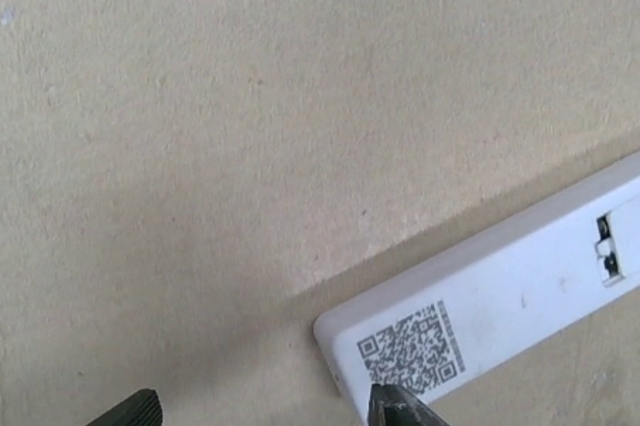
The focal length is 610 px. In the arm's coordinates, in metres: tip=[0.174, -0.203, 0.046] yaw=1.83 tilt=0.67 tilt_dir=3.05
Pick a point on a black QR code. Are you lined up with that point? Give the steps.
Black QR code: at (409, 351)
Where the gripper would land if it went straight down: (243, 348)
Offset right in the image: about 0.045 m
Offset up in the image: about 0.002 m
Image right, in the arm's axes = (cos(yaw), sin(yaw)) = (cos(1.83), sin(1.83)) = (-0.256, 0.967)
Image up, in the arm's axes = (-sin(yaw), cos(yaw)) = (-0.967, -0.256)
Move = offset right * image right + offset up * image up = 0.045 * (-0.256, 0.967) + 0.002 * (-0.967, -0.256) = (-0.013, 0.043) m
Target = tip + move = (0.174, -0.203) + (-0.013, 0.043) = (0.161, -0.160) m
Length of the move = sqrt((-0.013)^2 + 0.043^2) = 0.045 m
Lined up (within 0.02 m)? 0.045 >= 0.02, so no
